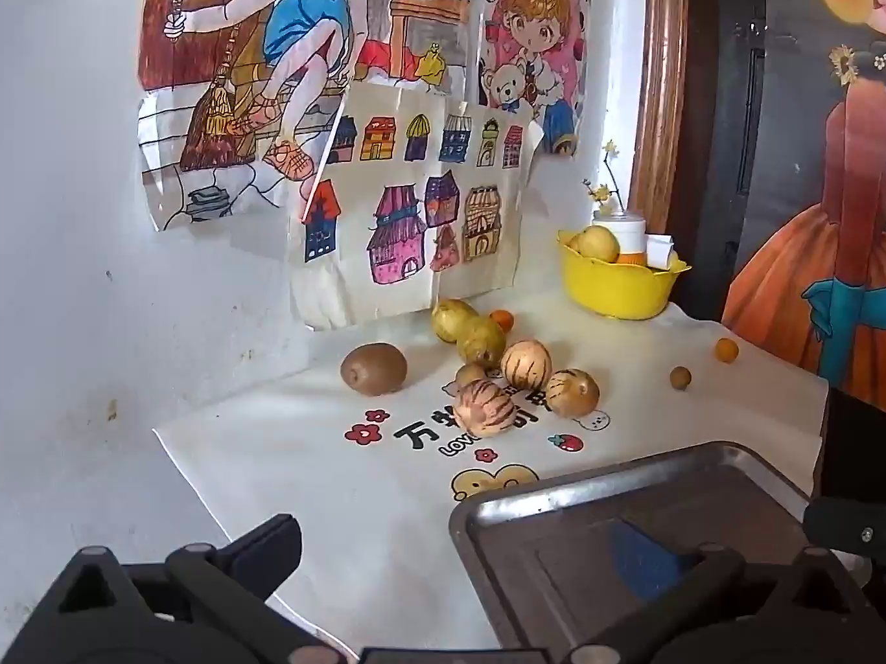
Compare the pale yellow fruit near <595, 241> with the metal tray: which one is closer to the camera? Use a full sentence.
Of the metal tray and the pale yellow fruit near <595, 241>, the one nearer the lens is the metal tray.
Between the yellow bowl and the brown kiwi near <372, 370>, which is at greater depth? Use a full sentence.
Out of the yellow bowl and the brown kiwi near <372, 370>, the one further from the camera is the yellow bowl.
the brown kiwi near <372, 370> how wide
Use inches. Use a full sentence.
To grasp the brown kiwi near <372, 370>, the gripper must open about 2.5 inches.
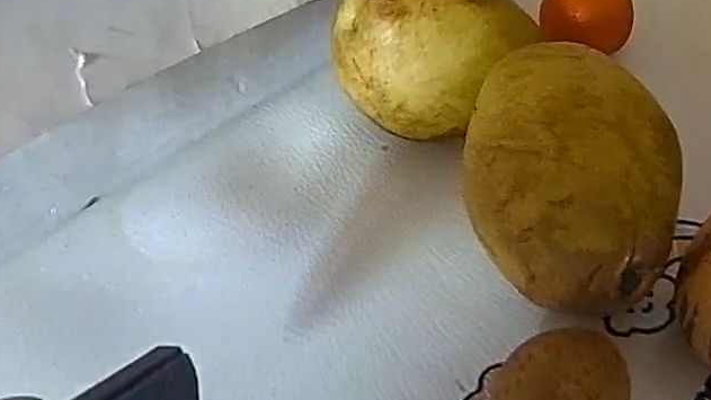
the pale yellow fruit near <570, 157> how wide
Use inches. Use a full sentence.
To grasp the pale yellow fruit near <570, 157>, the gripper must open about 2.0 inches.
